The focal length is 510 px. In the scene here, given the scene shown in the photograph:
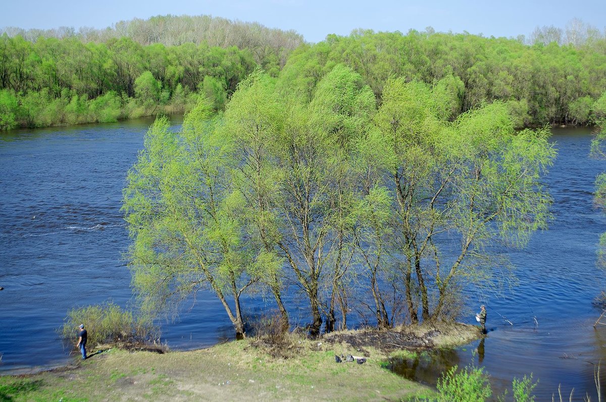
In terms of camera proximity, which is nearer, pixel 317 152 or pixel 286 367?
pixel 286 367

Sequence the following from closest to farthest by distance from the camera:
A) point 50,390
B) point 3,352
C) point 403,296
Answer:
point 50,390 < point 3,352 < point 403,296

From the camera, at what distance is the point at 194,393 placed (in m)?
18.4

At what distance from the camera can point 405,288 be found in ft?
91.7

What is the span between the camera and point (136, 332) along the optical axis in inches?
973

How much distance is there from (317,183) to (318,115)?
336 centimetres

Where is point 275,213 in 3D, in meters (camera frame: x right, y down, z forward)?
(-1.35, 0.59, 25.19)

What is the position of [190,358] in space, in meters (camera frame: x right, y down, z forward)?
(-4.85, 6.76, 22.12)

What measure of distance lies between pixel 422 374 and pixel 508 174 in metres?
10.0

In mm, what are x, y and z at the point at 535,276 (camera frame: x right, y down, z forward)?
(15512, 5019, 34312)

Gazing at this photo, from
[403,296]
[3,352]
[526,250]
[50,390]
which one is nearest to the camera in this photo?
[50,390]

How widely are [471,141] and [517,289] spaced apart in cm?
1315

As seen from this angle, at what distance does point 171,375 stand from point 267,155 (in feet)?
36.1

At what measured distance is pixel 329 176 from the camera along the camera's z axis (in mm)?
25547

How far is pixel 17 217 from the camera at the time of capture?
43.5 meters

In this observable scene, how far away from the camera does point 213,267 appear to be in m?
25.5

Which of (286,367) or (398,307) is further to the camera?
(398,307)

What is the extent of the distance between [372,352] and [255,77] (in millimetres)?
14564

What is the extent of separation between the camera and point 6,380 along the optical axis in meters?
19.1

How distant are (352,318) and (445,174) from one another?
9601 millimetres

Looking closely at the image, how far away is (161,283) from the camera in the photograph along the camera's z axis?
958 inches

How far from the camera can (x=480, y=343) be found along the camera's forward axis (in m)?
24.8

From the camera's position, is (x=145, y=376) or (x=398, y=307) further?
(x=398, y=307)
